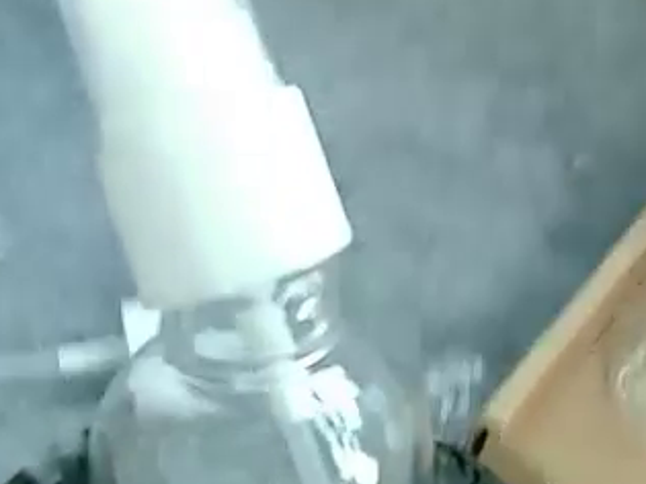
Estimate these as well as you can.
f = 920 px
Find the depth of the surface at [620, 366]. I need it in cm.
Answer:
approx. 25.4 centimeters
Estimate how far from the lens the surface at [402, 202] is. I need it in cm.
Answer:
approx. 28.6 centimeters
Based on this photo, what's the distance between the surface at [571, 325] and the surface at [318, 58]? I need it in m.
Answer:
approx. 0.149 meters
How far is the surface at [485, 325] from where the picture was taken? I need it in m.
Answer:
approx. 0.261 meters
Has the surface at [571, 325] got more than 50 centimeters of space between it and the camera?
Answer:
no
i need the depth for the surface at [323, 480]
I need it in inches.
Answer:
approx. 4.3 inches
